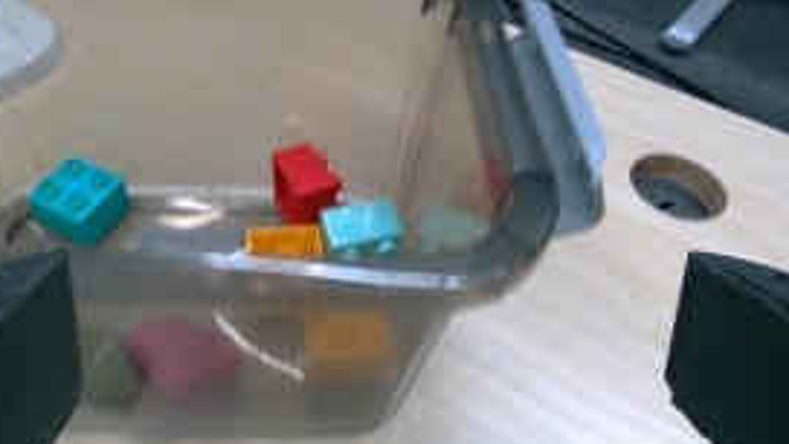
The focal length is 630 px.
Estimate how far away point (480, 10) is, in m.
0.208
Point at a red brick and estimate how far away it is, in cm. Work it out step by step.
Location: (306, 181)
Edges: (307, 143), (307, 222)
Span in pixels = 222 - 143 = 79 px
True span ≈ 3.7 cm
Distance = focal length * true span / span in pixels = 630 * 3.7 / 79 = 29.5 cm
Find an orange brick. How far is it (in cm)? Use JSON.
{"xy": [285, 239], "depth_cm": 27.3}
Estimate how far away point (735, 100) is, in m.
1.410
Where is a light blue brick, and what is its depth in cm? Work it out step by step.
Location: (361, 227)
Edges: (325, 234), (402, 223)
Span in pixels = sqrt((402 - 325)^2 + (234 - 223)^2) = 78 px
True span ≈ 3.4 cm
Distance = focal length * true span / span in pixels = 630 * 3.4 / 78 = 27.5 cm
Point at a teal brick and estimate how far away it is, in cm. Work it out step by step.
Location: (76, 198)
Edges: (52, 230), (110, 172)
Span in pixels = sqrt((110 - 52)^2 + (230 - 172)^2) = 82 px
True span ≈ 3.7 cm
Distance = focal length * true span / span in pixels = 630 * 3.7 / 82 = 28.4 cm
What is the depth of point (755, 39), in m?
1.571
